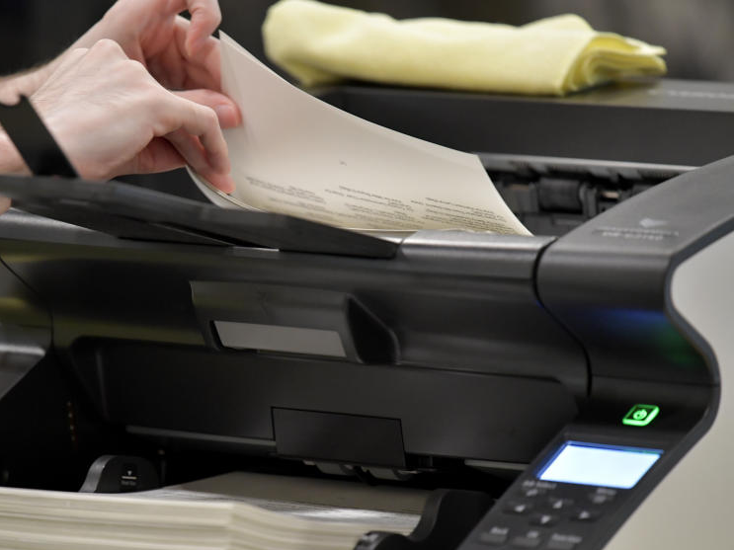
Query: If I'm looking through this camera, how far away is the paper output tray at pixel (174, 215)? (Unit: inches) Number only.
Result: 42
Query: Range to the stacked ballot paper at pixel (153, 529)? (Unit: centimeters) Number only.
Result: 106
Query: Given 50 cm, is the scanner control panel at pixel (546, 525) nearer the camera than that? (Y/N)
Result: N.
